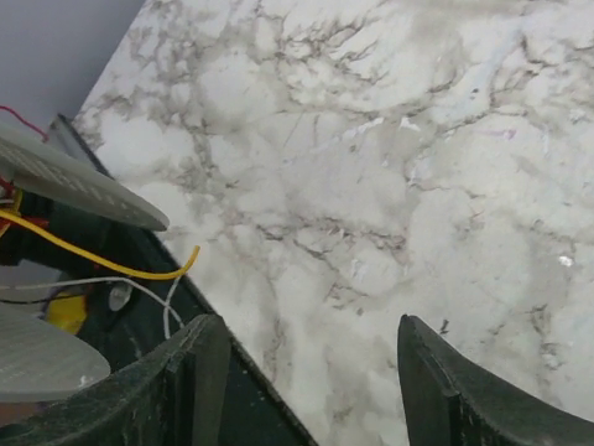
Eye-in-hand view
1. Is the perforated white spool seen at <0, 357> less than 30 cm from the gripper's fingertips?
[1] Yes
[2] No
[1]
